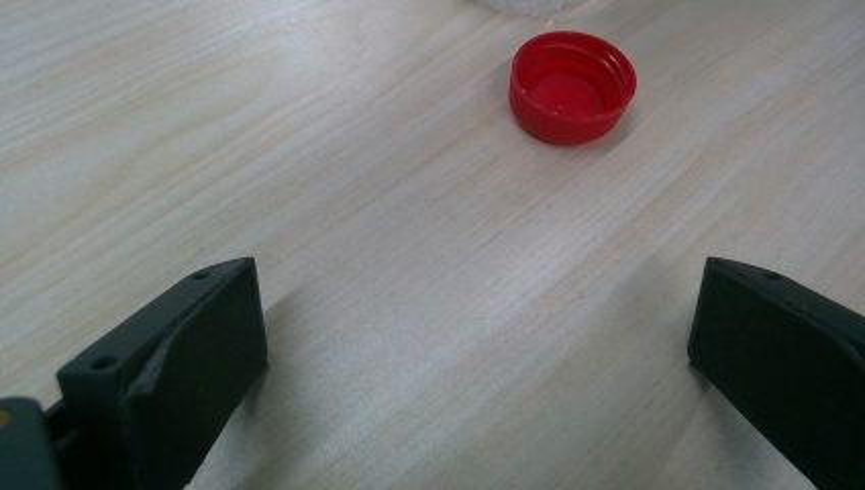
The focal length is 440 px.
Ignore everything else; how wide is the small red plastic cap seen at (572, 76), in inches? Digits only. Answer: 1.3
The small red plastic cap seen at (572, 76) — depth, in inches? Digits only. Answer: 5.0
